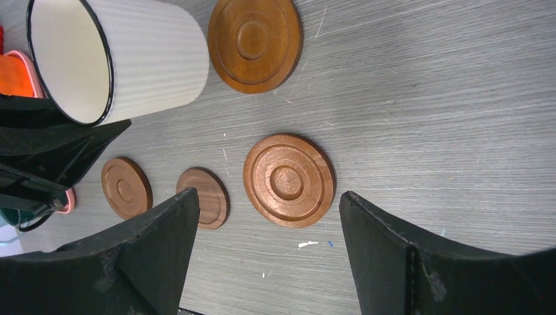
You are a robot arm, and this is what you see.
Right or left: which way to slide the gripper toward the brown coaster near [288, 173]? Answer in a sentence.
Compared with the jaws, the brown coaster near [288, 173] is off to the right.
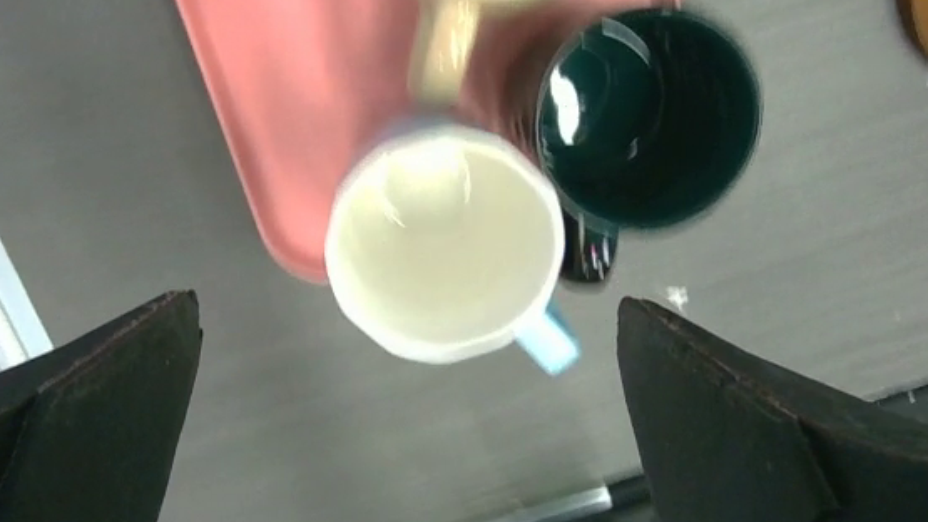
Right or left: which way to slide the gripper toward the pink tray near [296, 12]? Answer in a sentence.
Compared with the jaws, the pink tray is off to the left.
